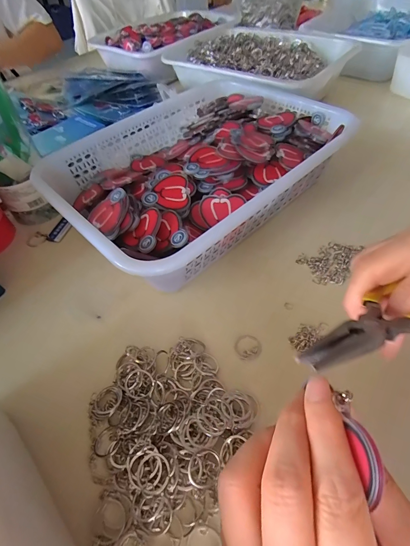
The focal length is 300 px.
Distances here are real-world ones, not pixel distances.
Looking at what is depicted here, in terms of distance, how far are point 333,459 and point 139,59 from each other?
2.445 feet

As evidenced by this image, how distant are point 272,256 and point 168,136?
26.9cm

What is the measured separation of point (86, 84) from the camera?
0.60 m

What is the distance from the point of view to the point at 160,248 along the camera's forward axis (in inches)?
11.91

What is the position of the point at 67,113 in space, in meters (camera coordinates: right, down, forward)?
(-0.277, -0.321, 0.601)

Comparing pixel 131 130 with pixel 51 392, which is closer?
pixel 51 392

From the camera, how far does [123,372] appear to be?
0.27 meters

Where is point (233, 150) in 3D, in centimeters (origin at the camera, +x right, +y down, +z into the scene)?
(3.3, -14.3, 34.9)

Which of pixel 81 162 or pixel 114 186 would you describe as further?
pixel 81 162

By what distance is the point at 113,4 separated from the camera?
1.32 m

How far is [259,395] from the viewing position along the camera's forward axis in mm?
257

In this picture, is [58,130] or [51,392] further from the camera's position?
[58,130]

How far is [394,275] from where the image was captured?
164 mm

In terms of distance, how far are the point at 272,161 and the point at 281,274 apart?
13.6 centimetres

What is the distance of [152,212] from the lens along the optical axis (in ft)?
1.03

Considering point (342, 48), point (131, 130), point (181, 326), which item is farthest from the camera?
point (342, 48)

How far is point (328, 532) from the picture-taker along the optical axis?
0.10 metres

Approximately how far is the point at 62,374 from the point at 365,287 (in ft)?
0.88

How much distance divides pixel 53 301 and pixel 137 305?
9.9cm

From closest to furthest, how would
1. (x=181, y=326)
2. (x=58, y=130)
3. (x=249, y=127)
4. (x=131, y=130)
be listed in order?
(x=181, y=326) → (x=249, y=127) → (x=131, y=130) → (x=58, y=130)

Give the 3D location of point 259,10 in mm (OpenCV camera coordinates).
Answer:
(132, -635, 721)

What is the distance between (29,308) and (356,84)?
73.1 cm

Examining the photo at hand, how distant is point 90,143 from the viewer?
403mm
